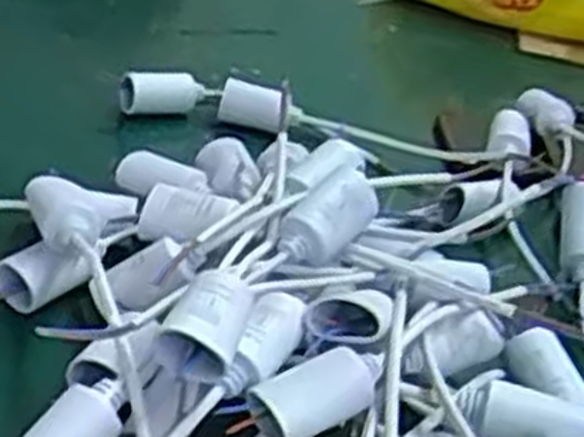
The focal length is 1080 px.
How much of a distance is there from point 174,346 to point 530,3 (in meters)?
0.589

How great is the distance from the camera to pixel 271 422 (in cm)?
40.6

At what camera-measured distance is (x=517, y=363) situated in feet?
1.583

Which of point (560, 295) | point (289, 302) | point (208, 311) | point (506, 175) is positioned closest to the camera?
point (208, 311)

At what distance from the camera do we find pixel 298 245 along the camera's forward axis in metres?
0.469

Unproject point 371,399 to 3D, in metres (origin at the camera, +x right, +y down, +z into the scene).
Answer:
(0.031, 0.071, 0.421)

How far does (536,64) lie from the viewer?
0.868 m

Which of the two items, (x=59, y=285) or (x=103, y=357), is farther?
(x=59, y=285)

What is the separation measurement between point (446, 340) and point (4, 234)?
22.6cm

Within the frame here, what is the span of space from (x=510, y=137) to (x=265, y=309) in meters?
0.292

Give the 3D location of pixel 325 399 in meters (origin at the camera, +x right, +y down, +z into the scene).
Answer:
(0.013, 0.069, 0.413)

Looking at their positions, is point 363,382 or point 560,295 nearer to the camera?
point 363,382

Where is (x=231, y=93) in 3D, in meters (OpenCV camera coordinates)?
(-0.039, -0.080, 0.692)

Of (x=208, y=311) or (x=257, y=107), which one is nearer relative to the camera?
(x=208, y=311)

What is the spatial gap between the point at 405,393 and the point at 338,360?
0.114ft

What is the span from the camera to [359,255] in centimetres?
49.4

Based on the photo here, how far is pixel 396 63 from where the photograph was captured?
0.913 metres

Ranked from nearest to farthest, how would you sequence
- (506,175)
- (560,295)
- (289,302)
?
1. (289,302)
2. (560,295)
3. (506,175)

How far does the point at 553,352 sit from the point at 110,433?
19.7 centimetres

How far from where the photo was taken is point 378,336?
17.04 inches

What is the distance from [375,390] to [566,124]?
1.048 feet

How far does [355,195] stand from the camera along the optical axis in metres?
0.487

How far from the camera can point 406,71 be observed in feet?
2.982
